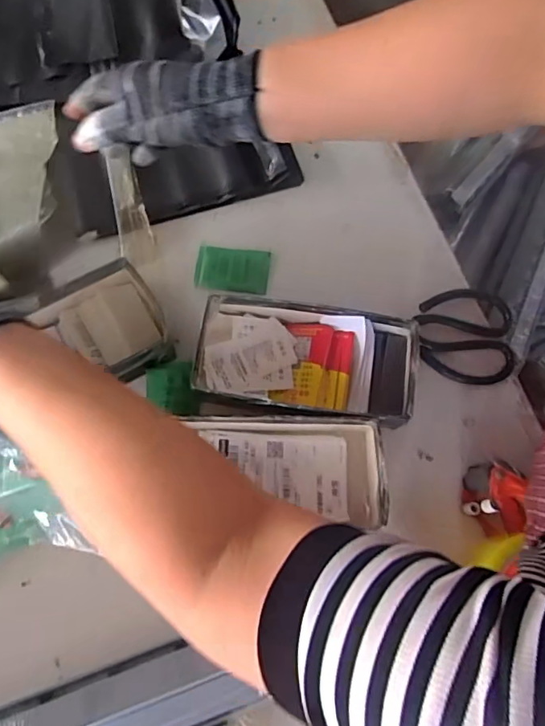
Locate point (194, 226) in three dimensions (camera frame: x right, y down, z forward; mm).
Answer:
(-92, -162, 621)

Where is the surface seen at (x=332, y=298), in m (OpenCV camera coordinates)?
(0.068, -0.074, 0.605)

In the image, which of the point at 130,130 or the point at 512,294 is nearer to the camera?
the point at 130,130

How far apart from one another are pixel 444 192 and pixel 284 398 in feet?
1.960

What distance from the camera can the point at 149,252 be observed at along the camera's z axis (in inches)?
24.03

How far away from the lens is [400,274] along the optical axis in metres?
0.618

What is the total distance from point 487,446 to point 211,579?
0.387m

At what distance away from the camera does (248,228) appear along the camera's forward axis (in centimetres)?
62.2

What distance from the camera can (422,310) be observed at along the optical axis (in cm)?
58.7

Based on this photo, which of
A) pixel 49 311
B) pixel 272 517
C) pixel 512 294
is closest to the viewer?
pixel 272 517

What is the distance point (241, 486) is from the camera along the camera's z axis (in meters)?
0.309

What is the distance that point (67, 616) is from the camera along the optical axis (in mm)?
488

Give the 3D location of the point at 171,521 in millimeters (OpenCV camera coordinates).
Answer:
(-54, 84, 280)

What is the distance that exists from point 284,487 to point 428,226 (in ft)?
1.163

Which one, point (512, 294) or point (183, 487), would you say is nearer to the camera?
point (183, 487)

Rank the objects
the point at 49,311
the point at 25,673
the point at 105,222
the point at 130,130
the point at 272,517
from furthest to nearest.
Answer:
the point at 105,222 → the point at 49,311 → the point at 25,673 → the point at 130,130 → the point at 272,517

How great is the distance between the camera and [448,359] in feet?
1.886

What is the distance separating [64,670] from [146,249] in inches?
17.01

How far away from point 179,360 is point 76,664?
0.301m

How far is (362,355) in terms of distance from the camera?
0.550 meters

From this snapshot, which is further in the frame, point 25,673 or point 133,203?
point 133,203

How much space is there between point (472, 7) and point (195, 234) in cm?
36.3

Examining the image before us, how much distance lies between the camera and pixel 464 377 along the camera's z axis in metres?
0.567
